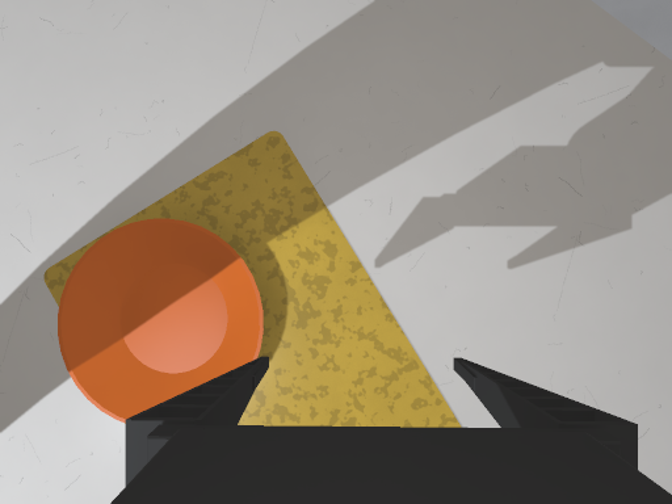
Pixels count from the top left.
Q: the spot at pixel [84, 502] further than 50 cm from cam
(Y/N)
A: N
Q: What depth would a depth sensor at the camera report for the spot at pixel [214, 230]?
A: 25.1 cm
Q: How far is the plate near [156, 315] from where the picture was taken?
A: 24.7 cm
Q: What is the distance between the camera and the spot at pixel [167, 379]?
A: 24.3 cm
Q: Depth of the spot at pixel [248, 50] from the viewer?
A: 25.5 cm
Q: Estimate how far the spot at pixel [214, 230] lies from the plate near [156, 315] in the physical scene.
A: 8.6 cm
